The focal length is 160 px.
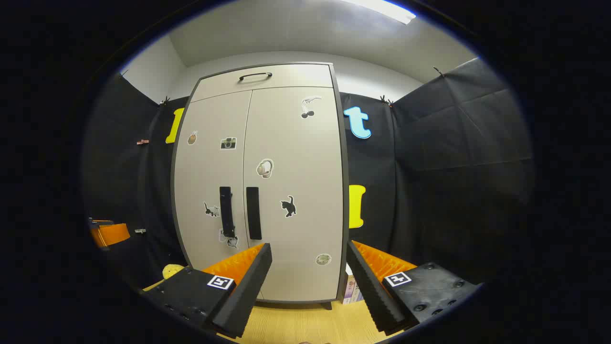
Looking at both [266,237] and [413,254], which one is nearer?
[266,237]

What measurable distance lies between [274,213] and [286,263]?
6.57 inches

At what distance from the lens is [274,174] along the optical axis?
0.37m

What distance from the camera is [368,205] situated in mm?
894

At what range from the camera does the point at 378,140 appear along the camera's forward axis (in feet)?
3.11

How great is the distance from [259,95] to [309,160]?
0.28 m

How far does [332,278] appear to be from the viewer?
344mm

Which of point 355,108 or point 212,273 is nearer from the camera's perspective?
point 212,273

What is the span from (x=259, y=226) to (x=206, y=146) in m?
0.29

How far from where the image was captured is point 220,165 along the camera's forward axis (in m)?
0.36

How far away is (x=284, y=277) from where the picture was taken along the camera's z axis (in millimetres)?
340

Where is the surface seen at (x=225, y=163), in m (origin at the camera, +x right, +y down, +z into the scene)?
(-0.214, -0.038, 0.363)

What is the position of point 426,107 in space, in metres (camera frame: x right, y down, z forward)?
(0.727, -0.469, 0.621)

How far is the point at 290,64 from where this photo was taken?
0.41m

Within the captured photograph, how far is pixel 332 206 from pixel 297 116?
281mm

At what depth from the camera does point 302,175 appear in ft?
1.21

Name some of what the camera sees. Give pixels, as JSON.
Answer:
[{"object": "pale wooden floor", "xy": [305, 325]}]
